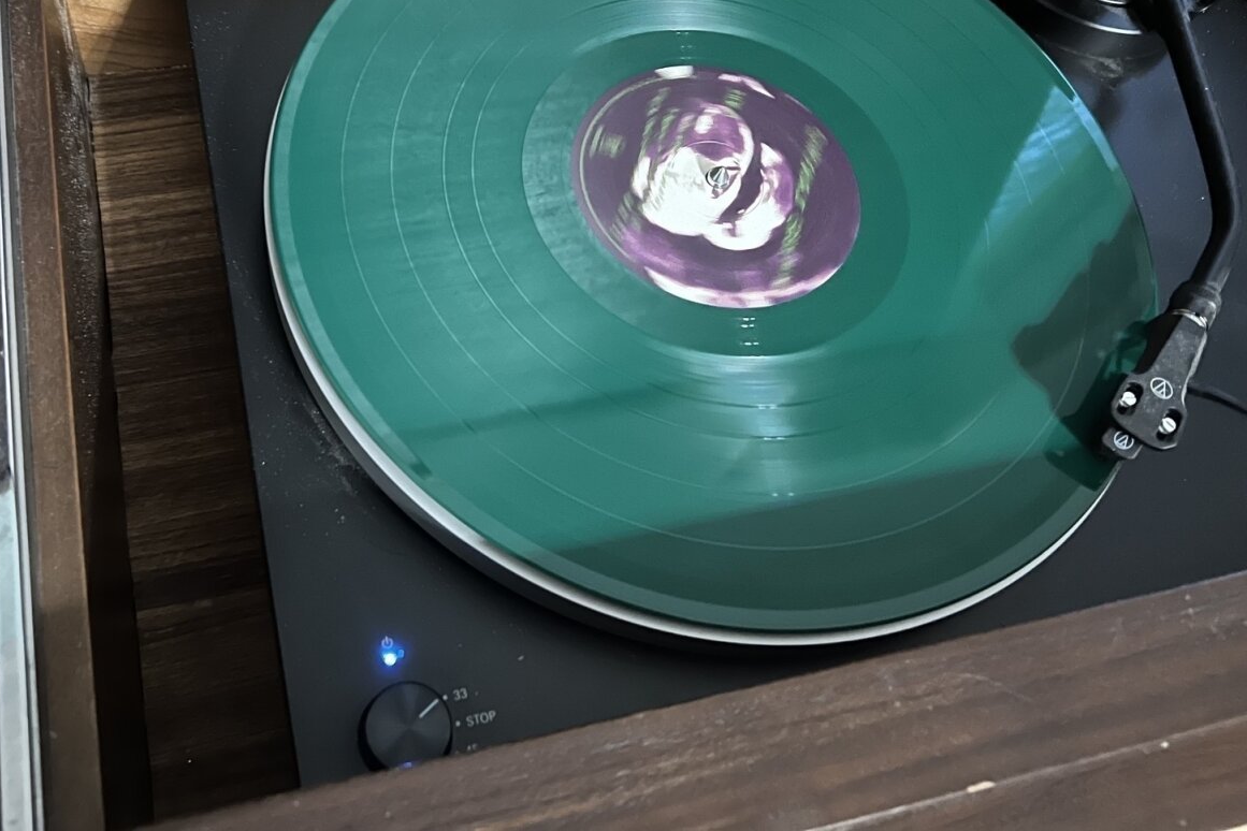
[request] Find the true width of the purple record label @ (716, 187). Use cm. No need to be exact. Format: JSON
[reply] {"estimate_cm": 10}
[request] Tell me the distance from the viewpoint to the purple record label @ (716, 187). Use cm. No need to be exact. Format: JSON
[reply] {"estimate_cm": 63}
[request] what is distance of the green vinyl record @ (706, 257) to the camera
Use cm. No need to be exact. Format: JSON
[reply] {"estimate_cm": 61}
